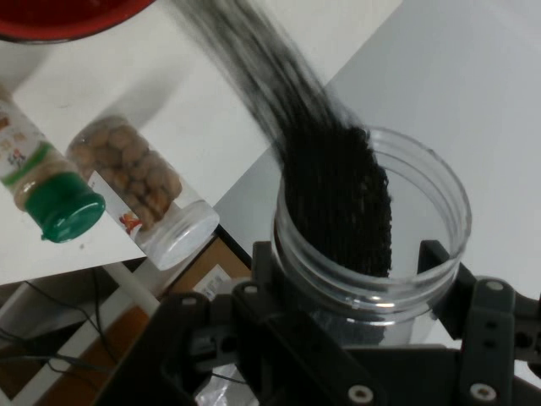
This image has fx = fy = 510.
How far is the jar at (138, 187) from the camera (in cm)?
41.0
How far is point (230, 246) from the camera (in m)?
0.99
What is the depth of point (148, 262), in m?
1.29
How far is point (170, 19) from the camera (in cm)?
38.5
